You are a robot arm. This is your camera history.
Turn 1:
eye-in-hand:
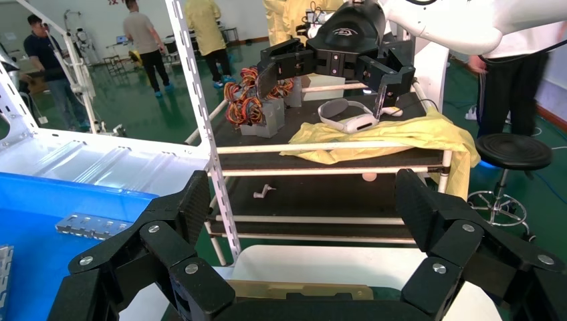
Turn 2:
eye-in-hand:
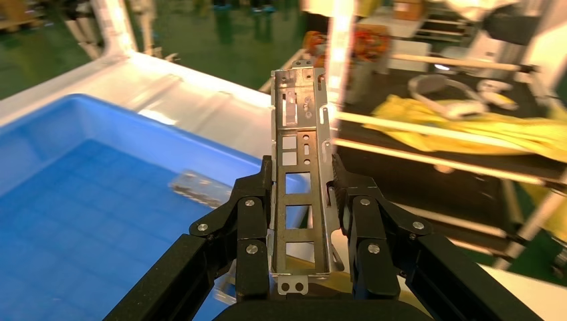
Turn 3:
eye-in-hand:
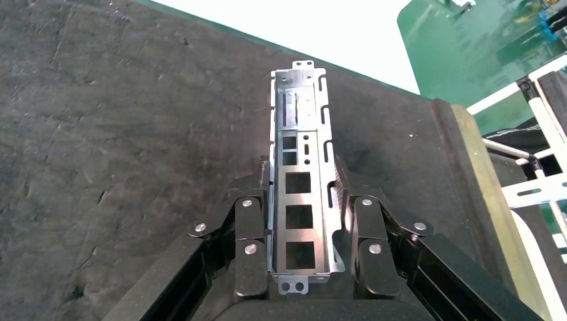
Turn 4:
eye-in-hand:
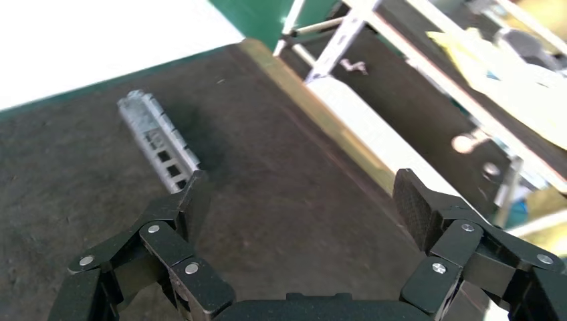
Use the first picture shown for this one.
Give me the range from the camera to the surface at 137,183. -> Roughly 2.0 ft
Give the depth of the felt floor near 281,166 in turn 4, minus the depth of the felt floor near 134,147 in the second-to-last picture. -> 0.7 ft
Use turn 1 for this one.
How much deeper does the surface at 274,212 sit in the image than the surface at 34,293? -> Roughly 3.3 ft
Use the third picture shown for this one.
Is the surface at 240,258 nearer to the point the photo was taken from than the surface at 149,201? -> Yes
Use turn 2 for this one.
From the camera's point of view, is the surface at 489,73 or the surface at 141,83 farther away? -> The surface at 489,73
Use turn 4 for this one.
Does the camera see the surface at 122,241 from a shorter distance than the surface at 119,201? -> Yes
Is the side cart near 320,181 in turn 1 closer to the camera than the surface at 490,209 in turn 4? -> No
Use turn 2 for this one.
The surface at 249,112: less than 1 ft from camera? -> No
